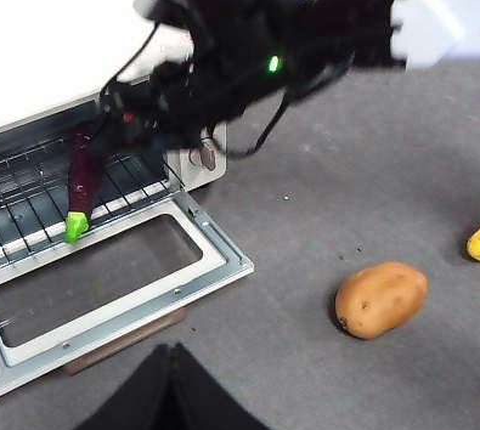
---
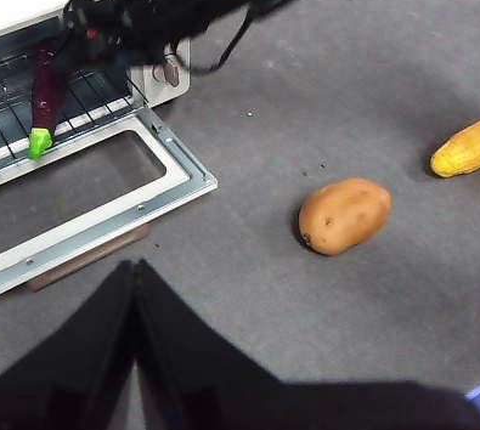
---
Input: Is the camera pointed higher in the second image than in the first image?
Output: No.
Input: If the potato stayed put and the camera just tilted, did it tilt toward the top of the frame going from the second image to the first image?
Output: Yes.
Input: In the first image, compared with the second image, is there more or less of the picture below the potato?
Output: Less.
